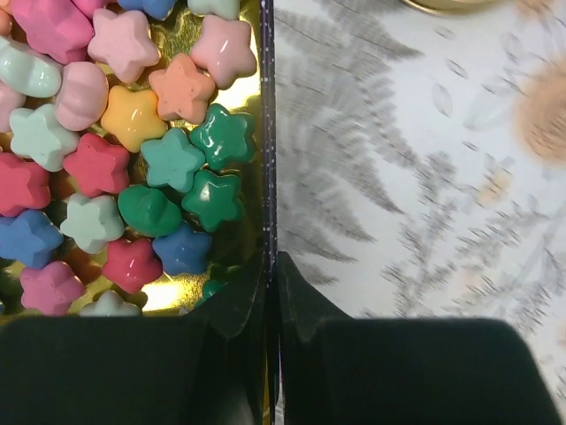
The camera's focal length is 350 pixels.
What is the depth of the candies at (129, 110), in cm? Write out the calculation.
Physical span ≈ 2.3 cm
Opposite edges: (109, 93), (159, 137)
Span in pixels = √((159 - 109)² + (137 - 93)²) = 67 px
Depth = focal length · physical span / span in pixels = 350 · 2.3 / 67 = 12.0 cm
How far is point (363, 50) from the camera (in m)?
0.139
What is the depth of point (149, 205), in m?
0.125
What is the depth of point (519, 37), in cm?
14.1
